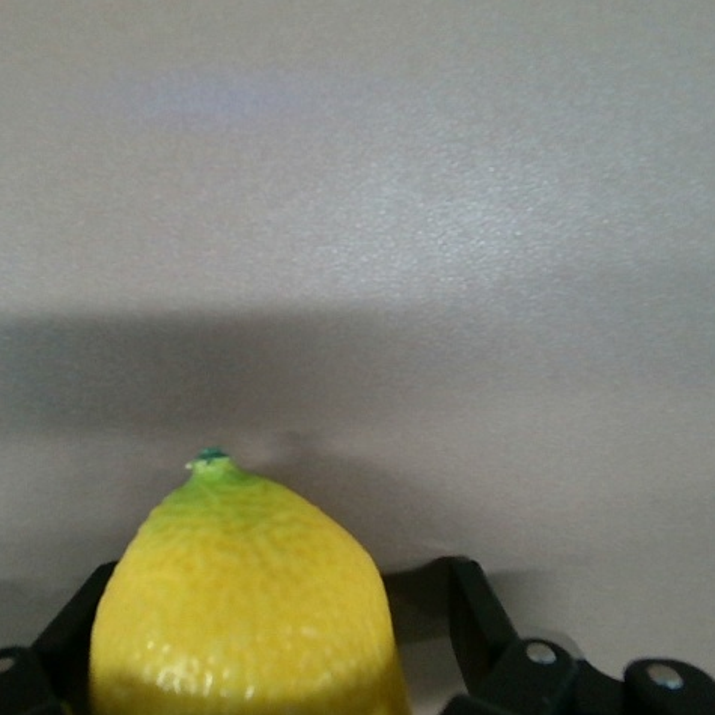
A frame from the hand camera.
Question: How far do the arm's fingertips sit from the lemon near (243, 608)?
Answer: Looks like 67 millimeters.

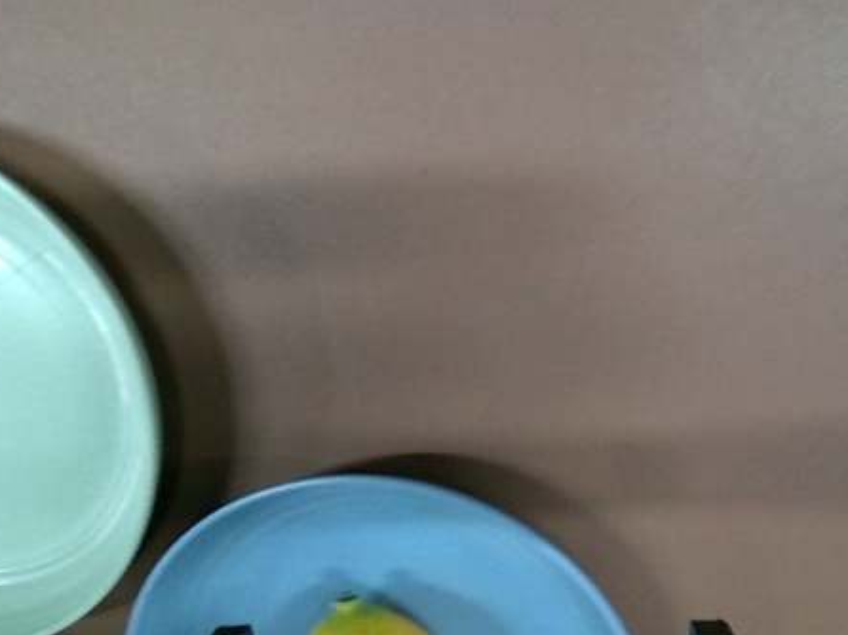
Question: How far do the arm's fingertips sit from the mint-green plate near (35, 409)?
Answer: Looks like 208 millimeters.

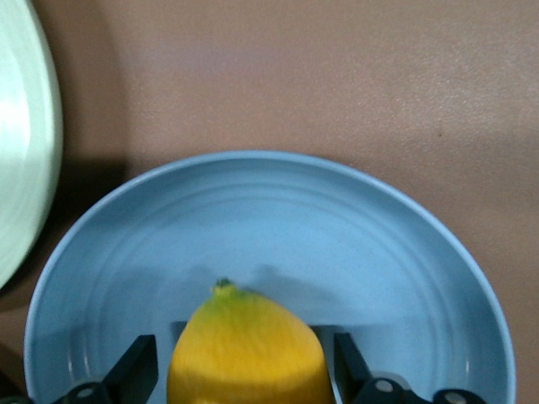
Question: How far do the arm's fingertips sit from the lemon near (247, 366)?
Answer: Looks like 58 millimeters.

